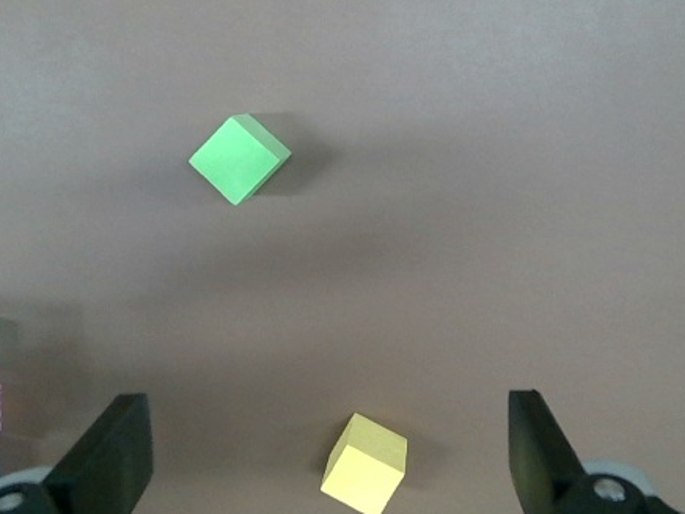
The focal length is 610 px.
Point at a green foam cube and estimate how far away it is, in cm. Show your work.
Pixel: (239, 159)
Endpoints: (213, 132), (266, 182)
Size in the image = sqrt((266 - 213)**2 + (182 - 132)**2) = 73 px
Physical size ~ 6.4 cm
Depth = focal length * physical size / size in the image = 610 * 6.4 / 73 = 53.5 cm
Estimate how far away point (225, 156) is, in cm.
54.1
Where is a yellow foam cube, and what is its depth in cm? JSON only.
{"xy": [365, 467], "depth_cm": 59.0}
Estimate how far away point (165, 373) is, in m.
0.65
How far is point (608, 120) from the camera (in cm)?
57.0
